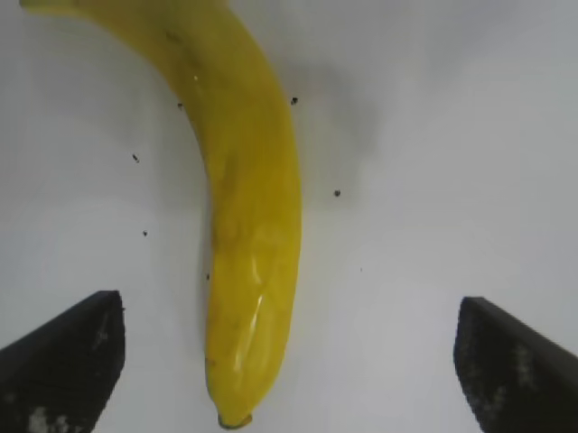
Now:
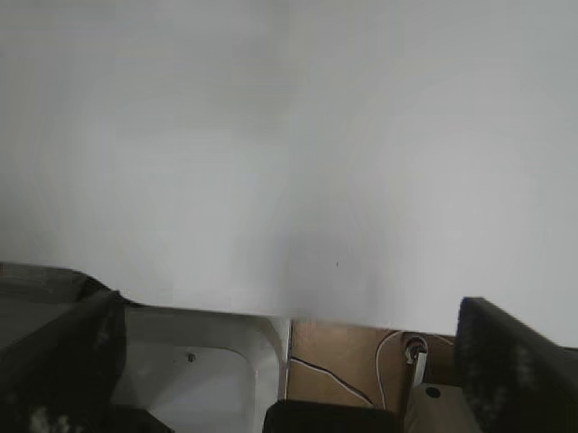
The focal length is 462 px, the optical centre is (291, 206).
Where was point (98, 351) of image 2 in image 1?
on the gripper
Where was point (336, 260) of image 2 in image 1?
out of view
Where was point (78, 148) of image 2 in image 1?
out of view
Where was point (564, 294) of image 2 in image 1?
out of view
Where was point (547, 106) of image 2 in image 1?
out of view
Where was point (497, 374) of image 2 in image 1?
on the gripper
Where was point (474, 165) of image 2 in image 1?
out of view
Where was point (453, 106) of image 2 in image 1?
out of view
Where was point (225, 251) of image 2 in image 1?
out of view
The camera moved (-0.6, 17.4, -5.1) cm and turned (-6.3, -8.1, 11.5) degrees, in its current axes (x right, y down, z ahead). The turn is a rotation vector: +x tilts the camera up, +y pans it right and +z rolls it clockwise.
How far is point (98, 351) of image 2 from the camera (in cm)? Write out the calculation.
Match in image 1: it moves with the camera, so can't triangulate
Depth ~ 10.6 cm
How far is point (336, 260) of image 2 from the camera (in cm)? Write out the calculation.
Match in image 1: out of view, so can't triangulate
Depth ~ 31.1 cm
